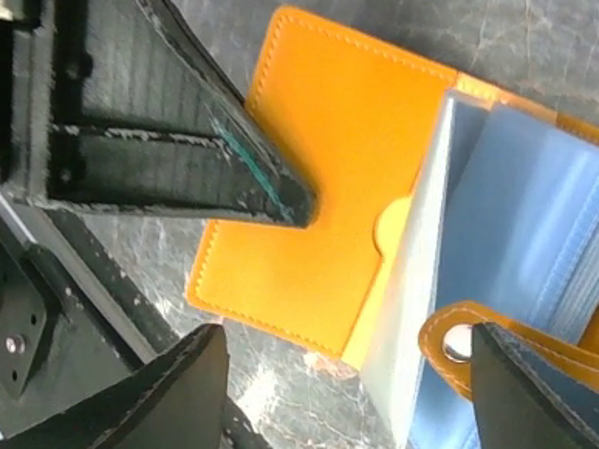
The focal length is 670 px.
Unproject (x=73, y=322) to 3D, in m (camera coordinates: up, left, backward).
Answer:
(-0.053, 0.119, -0.364)

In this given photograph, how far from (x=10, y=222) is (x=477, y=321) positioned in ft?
1.10

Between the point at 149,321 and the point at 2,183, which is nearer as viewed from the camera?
the point at 2,183

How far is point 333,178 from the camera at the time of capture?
20.8 centimetres

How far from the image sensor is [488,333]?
5.10 inches

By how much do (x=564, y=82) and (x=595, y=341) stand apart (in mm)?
79

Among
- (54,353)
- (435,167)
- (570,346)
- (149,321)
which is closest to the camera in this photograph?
(570,346)

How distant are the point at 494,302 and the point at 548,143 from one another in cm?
4.0

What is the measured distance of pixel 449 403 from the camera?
0.16 metres

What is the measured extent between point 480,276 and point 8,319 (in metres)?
0.32

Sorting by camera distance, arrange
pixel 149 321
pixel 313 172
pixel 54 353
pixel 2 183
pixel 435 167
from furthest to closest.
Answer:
1. pixel 54 353
2. pixel 149 321
3. pixel 313 172
4. pixel 2 183
5. pixel 435 167

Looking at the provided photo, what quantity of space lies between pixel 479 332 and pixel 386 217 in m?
0.08

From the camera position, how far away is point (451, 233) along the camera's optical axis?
16.9 cm

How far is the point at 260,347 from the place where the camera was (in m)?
0.27

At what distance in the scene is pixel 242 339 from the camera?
10.95 inches

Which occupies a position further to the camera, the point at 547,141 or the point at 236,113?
the point at 236,113

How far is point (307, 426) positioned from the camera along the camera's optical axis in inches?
9.92

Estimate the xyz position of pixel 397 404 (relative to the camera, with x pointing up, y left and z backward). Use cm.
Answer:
(-4.7, -2.6, -17.1)

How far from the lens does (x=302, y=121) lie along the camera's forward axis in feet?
0.67

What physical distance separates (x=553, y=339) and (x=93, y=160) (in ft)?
0.45

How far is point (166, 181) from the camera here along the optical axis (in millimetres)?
205

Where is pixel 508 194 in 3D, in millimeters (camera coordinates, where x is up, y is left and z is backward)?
(7, -50, -158)

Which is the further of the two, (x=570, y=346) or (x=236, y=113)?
(x=236, y=113)
